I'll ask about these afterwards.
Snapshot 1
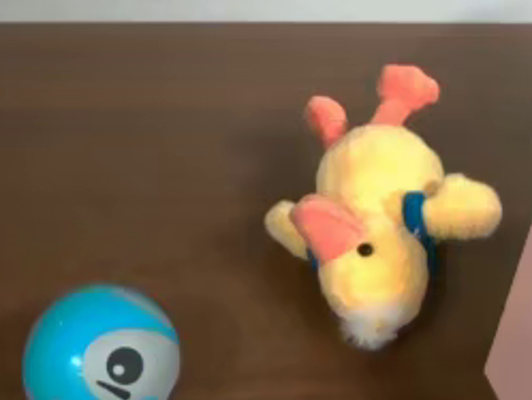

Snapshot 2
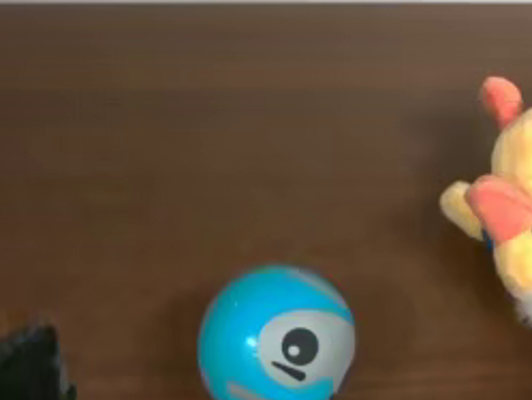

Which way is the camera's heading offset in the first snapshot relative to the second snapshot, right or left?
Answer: right
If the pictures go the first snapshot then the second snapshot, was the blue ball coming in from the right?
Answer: no
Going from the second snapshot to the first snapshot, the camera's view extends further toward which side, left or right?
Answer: right
